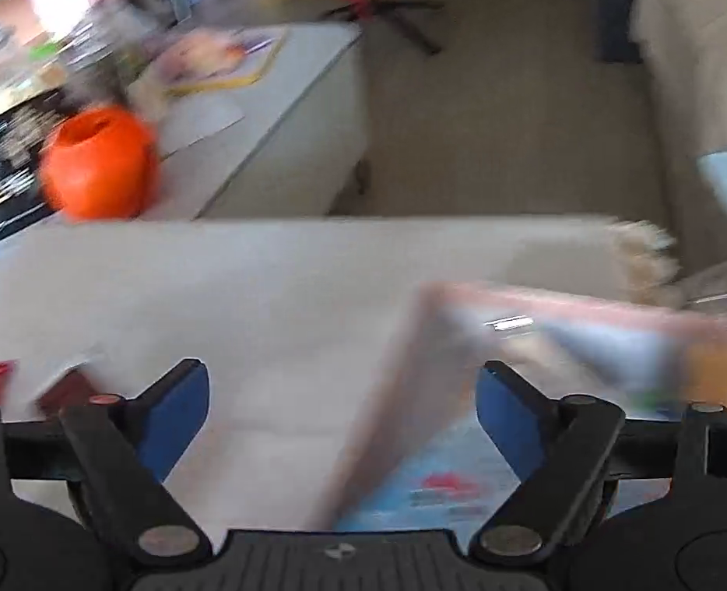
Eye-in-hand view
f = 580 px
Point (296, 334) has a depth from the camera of 36.1 centimeters.
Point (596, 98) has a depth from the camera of 150.8 centimeters.
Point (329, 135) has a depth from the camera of 101.2 centimeters.
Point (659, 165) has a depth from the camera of 126.1 centimeters.
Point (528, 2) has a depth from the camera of 208.6 centimeters.
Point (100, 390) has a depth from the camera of 35.0 centimeters.
